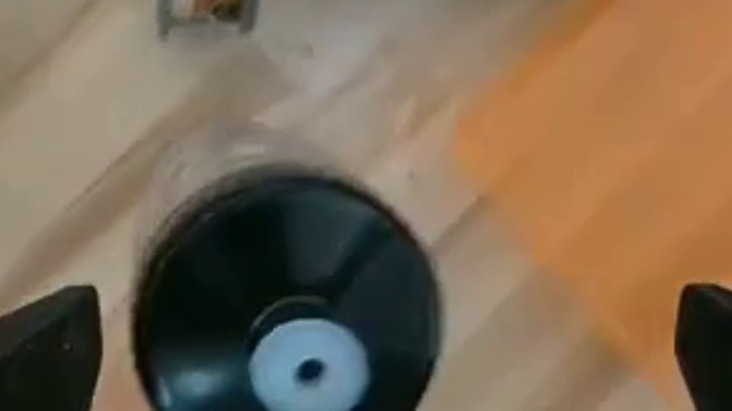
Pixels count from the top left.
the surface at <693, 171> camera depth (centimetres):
41.5
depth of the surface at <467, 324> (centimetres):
40.1
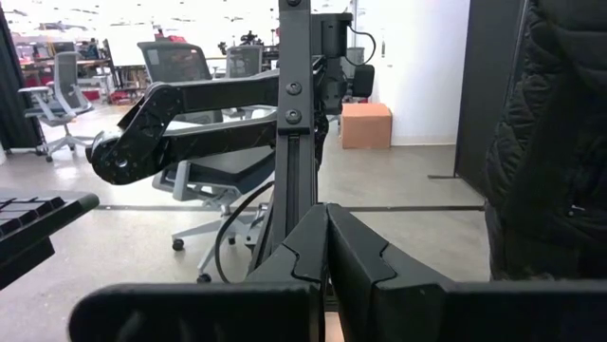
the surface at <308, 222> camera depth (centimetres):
8.8
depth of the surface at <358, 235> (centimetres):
7.9
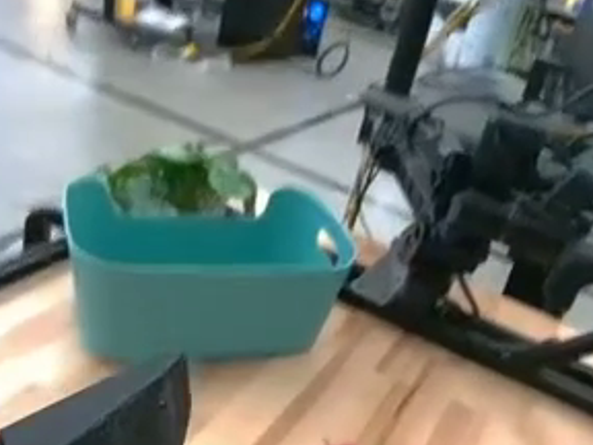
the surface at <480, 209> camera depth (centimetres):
64.7
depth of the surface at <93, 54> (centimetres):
471.0
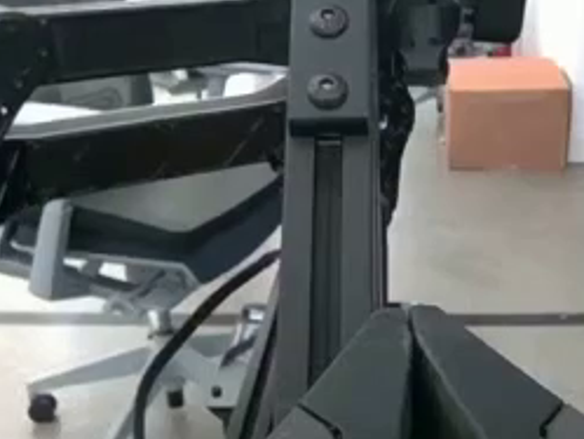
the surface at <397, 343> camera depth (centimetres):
8.9
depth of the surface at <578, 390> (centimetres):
163.5
